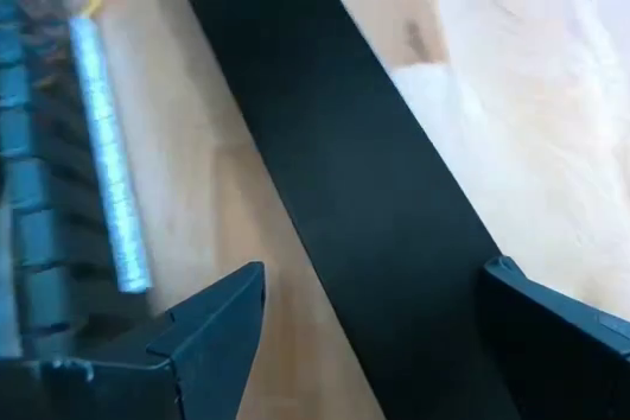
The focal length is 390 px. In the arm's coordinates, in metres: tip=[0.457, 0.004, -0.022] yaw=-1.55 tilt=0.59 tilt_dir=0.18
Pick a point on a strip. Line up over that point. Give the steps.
Strip: at (360, 203)
Spot straight below the gripper: (374, 281)
Error right in the picture ≈ -0.003 m
Error up in the picture ≈ 0.019 m
Picture right, in the arm's axes = (cos(yaw), sin(yaw)) = (cos(-1.55), sin(-1.55)) = (0.021, -1.000)
Picture up, in the arm's axes = (-sin(yaw), cos(yaw)) = (1.000, 0.021)
Move = error right × picture right + error up × picture up = -0.003 × (0.021, -1.000) + 0.019 × (1.000, 0.021) = (0.019, 0.003) m
Goal = tip + move = (0.457, 0.004) + (0.019, 0.003) = (0.476, 0.007) m
Distance to move = √(0.019² + 0.003²) = 0.019 m
Lined up before the move (within 0.02 m)? 0.019 < 0.02, so yes
